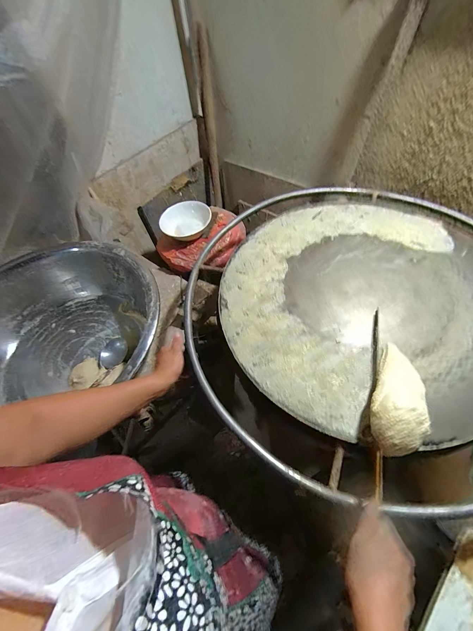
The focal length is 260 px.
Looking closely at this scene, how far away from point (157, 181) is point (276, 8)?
2.248ft

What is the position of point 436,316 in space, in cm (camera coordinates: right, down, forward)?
(41.4, 0.1, 54.2)

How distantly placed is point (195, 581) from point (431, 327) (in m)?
0.567

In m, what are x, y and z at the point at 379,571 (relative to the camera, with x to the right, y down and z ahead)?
(0.170, 0.303, 0.310)

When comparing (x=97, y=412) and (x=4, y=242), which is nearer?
(x=97, y=412)

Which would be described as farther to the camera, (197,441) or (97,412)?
(197,441)

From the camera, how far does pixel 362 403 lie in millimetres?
467

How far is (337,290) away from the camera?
0.598 meters

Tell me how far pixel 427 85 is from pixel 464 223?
1.248ft

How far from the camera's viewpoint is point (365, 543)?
1.097 feet

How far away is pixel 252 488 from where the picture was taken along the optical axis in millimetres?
1120

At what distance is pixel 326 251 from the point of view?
26.23 inches

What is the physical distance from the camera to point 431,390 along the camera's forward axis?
0.466 m

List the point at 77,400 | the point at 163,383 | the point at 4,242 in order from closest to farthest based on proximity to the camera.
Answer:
1. the point at 77,400
2. the point at 163,383
3. the point at 4,242

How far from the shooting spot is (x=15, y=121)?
69.7 centimetres

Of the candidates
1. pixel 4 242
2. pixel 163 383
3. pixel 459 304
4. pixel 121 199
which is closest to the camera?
pixel 163 383

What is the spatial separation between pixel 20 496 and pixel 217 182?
1.349 metres

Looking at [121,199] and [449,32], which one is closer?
[449,32]

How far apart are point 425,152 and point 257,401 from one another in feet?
3.271

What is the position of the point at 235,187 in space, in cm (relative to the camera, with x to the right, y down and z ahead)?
(-0.3, -61.0, 124.4)

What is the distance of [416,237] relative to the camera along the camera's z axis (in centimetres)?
66.3

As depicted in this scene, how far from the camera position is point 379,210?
738mm

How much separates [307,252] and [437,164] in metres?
0.507
